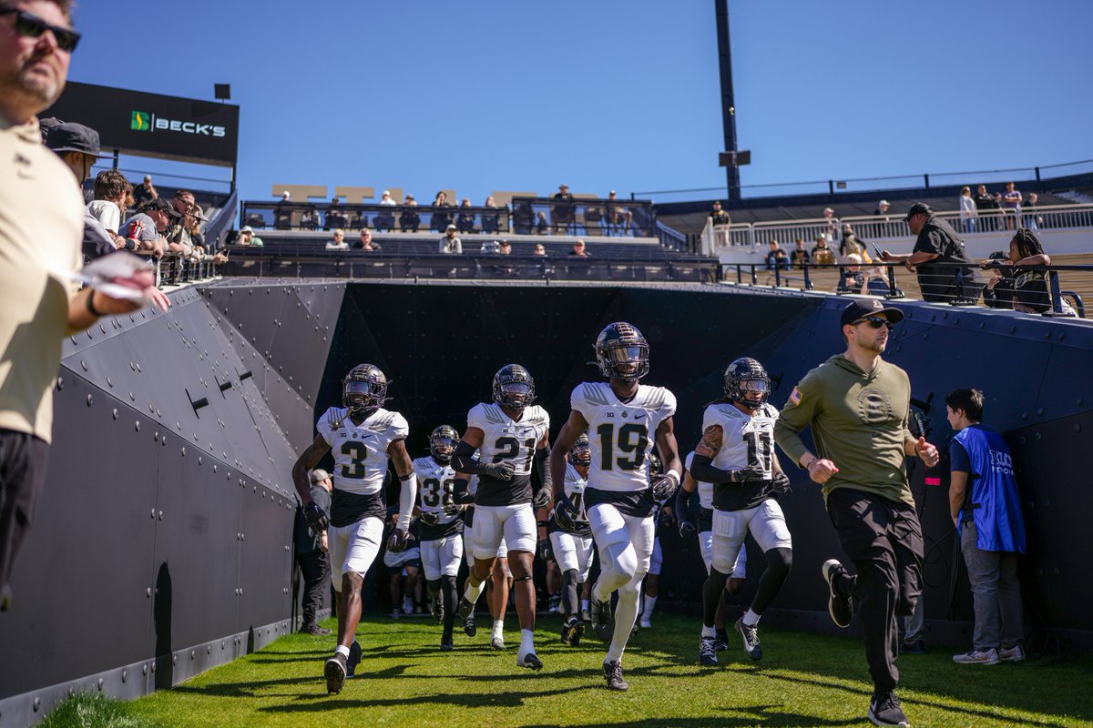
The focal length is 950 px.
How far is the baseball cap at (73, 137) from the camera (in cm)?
509.0
